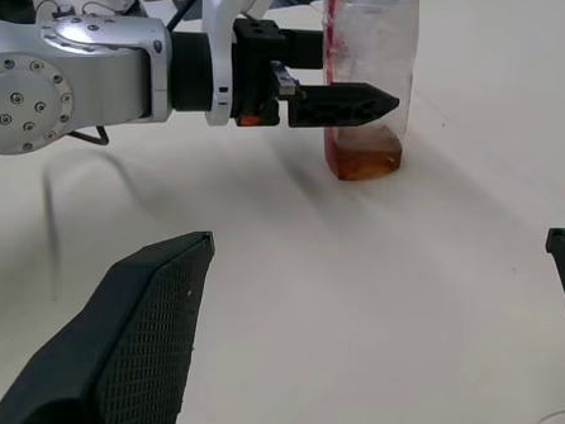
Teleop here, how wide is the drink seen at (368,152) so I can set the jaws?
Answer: 0.059 metres
